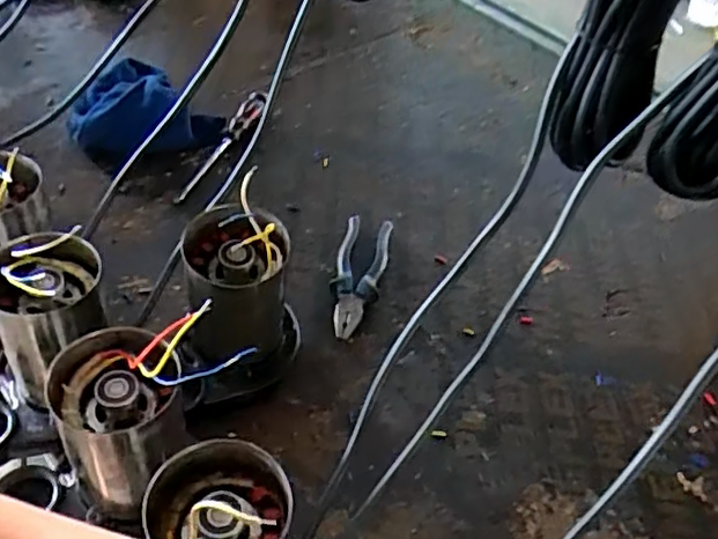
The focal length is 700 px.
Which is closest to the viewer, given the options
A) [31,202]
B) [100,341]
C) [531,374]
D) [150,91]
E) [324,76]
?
[100,341]

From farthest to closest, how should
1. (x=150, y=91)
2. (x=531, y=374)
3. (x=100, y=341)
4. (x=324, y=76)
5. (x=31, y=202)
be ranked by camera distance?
(x=324, y=76), (x=150, y=91), (x=531, y=374), (x=31, y=202), (x=100, y=341)

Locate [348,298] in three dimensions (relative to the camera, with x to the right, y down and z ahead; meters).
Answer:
(-0.012, 0.033, 0.779)

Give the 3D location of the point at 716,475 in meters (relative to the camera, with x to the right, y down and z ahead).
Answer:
(0.353, 0.204, 0.688)

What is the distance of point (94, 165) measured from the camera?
0.88 metres

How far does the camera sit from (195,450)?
1.551ft

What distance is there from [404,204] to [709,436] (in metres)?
0.45

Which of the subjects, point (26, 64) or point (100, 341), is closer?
point (100, 341)

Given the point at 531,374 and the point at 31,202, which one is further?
the point at 531,374

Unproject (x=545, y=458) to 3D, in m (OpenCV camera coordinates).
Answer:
(0.182, 0.185, 0.681)

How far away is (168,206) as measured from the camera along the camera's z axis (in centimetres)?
86.9

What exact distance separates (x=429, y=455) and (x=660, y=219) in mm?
516

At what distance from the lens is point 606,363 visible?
2.515ft

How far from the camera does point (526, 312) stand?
81.7 centimetres

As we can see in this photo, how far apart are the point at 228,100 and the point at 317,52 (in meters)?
0.21

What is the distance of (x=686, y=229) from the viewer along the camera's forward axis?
0.94 metres

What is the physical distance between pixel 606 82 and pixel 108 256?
61.5 centimetres

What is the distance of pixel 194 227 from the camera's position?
2.050ft

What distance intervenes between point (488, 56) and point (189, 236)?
2.696ft

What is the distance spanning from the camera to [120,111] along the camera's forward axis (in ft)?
2.94

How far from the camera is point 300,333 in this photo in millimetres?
735

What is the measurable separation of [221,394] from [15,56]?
0.64 metres

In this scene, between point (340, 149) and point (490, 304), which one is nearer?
point (490, 304)
